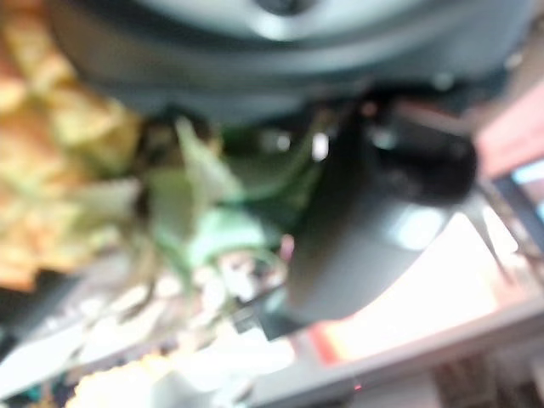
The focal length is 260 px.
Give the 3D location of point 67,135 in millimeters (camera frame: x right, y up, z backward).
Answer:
(-64, 24, -76)

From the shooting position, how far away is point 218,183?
7.6 centimetres

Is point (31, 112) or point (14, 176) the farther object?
point (14, 176)

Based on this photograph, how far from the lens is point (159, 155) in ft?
0.229

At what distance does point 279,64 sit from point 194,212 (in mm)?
46

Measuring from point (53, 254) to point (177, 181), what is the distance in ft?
0.272

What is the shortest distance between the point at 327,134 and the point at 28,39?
0.084 m

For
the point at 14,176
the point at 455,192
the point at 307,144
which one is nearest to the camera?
the point at 455,192

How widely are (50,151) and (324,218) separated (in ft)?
0.269

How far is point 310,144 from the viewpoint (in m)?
0.070

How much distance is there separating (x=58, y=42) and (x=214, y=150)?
48 millimetres

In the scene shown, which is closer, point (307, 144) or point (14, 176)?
point (307, 144)

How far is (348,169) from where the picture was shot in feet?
0.181

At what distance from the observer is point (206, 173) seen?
0.072 metres

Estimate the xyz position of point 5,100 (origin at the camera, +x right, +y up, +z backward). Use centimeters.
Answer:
(-7.6, 3.2, -6.8)

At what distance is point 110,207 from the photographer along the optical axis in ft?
0.270

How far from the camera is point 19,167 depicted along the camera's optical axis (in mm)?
92

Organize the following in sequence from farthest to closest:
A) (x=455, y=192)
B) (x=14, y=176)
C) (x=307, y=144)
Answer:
(x=14, y=176) → (x=307, y=144) → (x=455, y=192)

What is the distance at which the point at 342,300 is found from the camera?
0.309 ft

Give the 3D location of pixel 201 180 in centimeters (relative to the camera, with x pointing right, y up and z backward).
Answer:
(-2.3, 1.0, -7.2)

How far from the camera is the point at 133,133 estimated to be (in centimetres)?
7.2

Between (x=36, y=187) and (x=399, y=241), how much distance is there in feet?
0.460

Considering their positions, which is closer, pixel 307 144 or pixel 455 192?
pixel 455 192
